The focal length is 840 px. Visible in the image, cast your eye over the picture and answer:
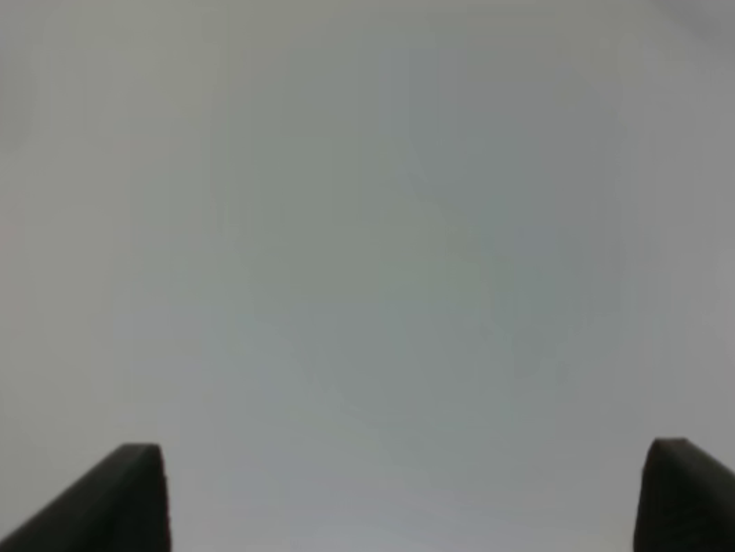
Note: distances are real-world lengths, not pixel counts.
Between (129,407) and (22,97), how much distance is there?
9.2cm

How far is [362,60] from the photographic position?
24.3 cm

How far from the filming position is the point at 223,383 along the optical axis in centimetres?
25.5

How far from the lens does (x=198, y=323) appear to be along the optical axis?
251 millimetres

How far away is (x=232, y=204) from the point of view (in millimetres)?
246

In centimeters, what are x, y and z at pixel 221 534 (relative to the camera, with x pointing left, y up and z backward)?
(4.5, -8.1, -26.2)

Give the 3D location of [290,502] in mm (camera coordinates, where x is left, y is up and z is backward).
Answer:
(24, -71, -263)

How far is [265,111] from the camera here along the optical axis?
0.243 meters

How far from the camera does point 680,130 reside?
0.844 feet

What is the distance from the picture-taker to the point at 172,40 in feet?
0.775

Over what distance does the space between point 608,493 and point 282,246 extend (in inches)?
5.35

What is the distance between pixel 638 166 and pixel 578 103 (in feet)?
0.091

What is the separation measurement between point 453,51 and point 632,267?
3.43 inches

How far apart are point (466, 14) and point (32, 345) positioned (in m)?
0.157

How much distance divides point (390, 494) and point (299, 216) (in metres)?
0.093

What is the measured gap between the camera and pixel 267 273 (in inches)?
9.87

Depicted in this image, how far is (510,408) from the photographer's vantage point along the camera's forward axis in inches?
10.49

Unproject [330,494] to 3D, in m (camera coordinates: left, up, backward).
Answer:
(0.012, -0.069, -0.264)
